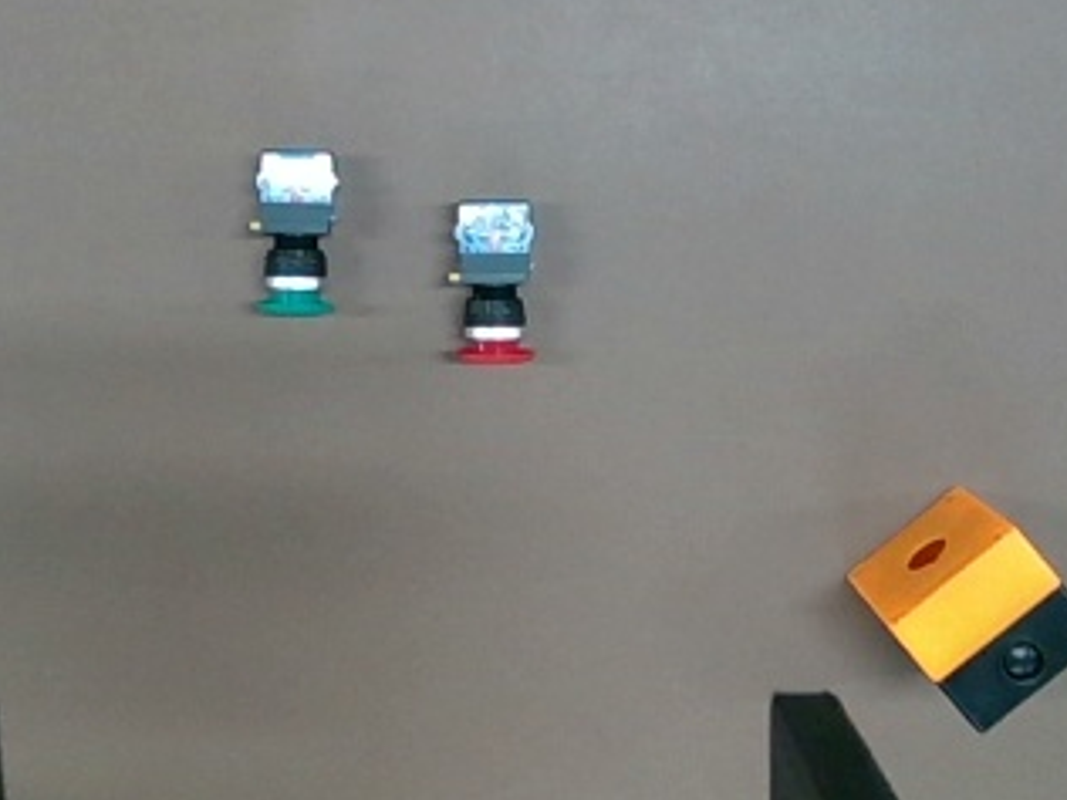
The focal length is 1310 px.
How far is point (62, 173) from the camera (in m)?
0.64
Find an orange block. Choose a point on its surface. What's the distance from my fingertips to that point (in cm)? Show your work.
Where the fingertips would meet: pixel (387, 720), depth: about 16.4 cm
Orange block: pixel (957, 575), depth: about 57.0 cm
Ahead = object depth - fingertip depth = 57.0 - 16.4 = 40.6 cm
Right of the fingertips: about 22.2 cm
Down from the fingertips: about 8.5 cm
Total distance = sqrt(ahead^2 + right^2 + down^2) = sqrt(40.6^2 + 22.2^2 + 8.5^2) = 47.0 cm
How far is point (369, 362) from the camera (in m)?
0.64
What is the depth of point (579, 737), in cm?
66.0
